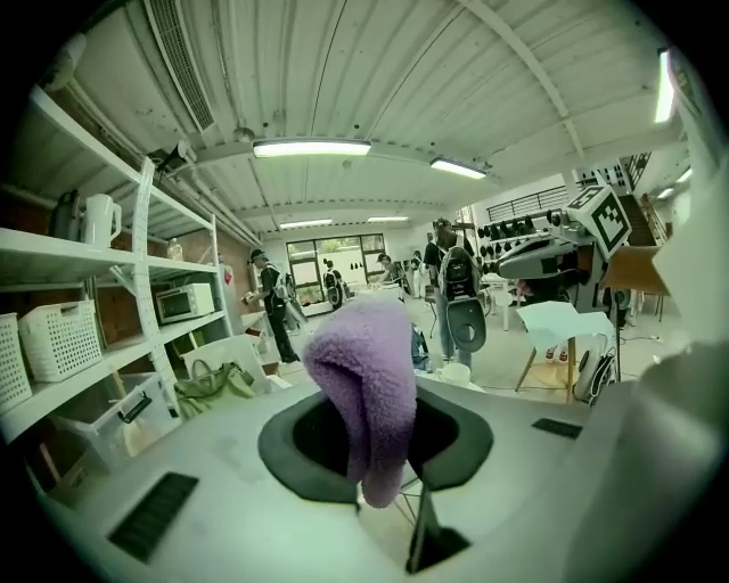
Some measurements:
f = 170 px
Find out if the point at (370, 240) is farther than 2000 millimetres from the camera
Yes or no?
yes

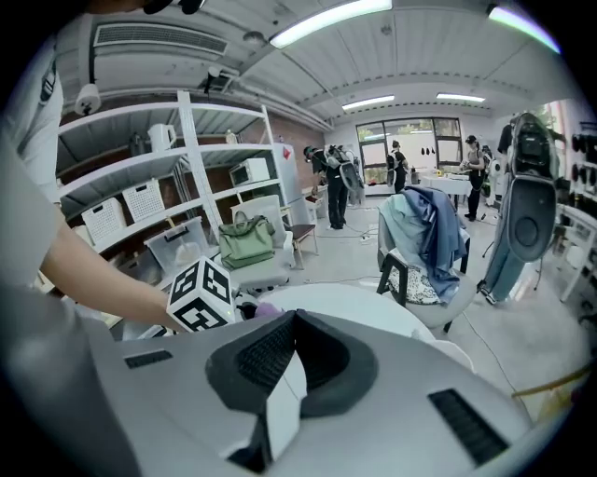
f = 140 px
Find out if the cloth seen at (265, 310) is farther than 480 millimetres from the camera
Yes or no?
no

